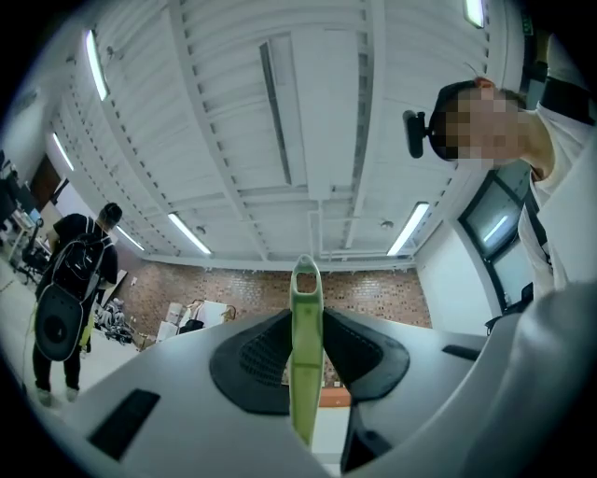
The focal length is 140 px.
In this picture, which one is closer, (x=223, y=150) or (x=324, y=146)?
(x=324, y=146)

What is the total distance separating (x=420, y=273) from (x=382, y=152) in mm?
2584

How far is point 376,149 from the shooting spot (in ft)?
4.634

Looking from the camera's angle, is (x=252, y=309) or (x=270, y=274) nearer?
(x=252, y=309)

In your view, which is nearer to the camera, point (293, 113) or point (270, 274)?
point (293, 113)

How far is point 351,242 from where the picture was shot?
100.10 inches

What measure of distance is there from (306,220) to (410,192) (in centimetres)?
174.4

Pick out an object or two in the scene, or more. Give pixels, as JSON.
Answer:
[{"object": "toilet brush", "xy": [305, 373]}]

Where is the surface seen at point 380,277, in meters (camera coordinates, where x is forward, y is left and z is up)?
(2.710, -1.609, -0.815)

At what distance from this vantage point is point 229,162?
5.329 feet

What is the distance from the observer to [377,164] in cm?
155.9

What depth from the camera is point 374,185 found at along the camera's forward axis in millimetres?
1787

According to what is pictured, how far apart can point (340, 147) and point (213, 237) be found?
310.0cm

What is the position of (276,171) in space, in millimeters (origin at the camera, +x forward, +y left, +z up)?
(1725, 353, 887)

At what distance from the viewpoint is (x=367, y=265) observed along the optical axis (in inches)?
110.74

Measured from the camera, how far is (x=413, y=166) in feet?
4.871

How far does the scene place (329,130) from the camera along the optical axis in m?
1.055

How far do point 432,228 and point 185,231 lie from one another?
14.902 ft
